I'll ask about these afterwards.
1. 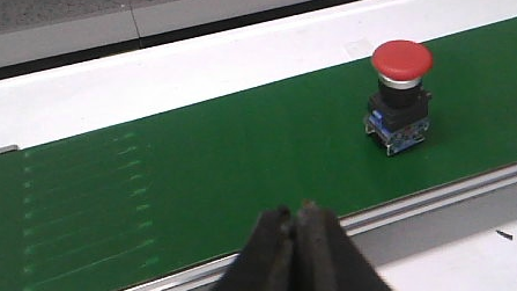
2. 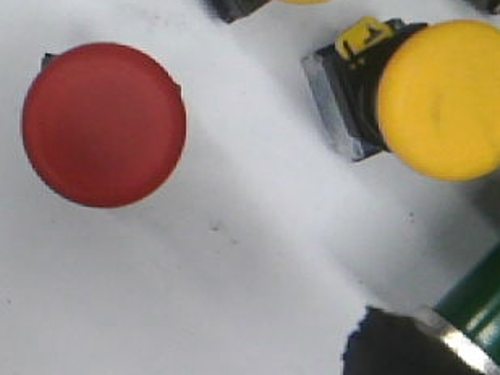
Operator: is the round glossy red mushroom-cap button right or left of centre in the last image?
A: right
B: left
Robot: B
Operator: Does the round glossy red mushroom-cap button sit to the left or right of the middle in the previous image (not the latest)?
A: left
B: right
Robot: B
